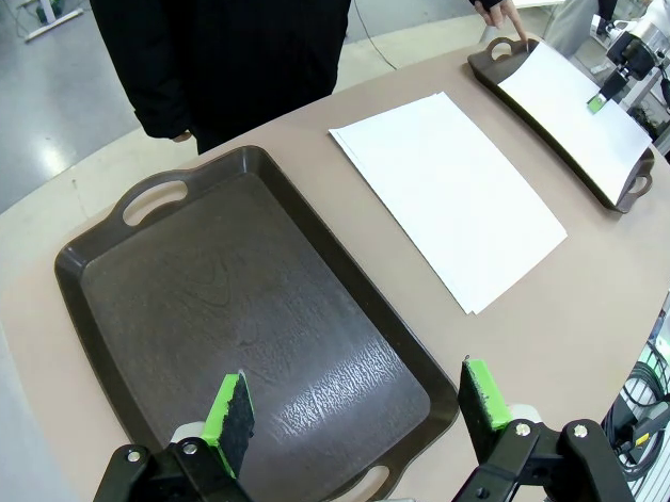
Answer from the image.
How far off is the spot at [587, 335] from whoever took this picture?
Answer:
17.1 in.
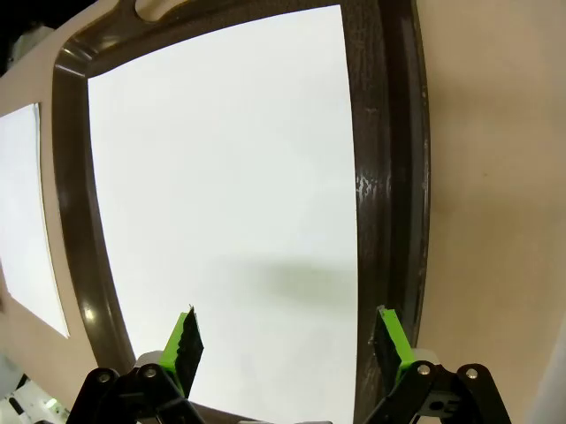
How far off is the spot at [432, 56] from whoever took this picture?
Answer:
5.5 in.
